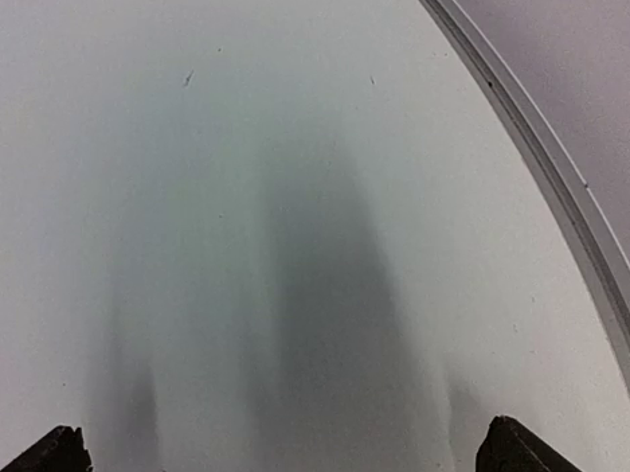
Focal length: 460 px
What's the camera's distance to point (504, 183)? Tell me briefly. Point (504, 183) has a depth from the camera of 179 millimeters.
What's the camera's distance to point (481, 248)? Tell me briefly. Point (481, 248) has a depth from the camera of 164 millimeters.
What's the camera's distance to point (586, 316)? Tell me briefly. Point (586, 316) has a depth from the camera of 148 millimeters.
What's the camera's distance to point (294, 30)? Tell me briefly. Point (294, 30) has a depth from the camera of 234 millimeters.
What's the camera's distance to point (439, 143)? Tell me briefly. Point (439, 143) has a depth from the camera of 190 millimeters.
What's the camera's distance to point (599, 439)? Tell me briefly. Point (599, 439) has a depth from the camera of 125 millimeters.
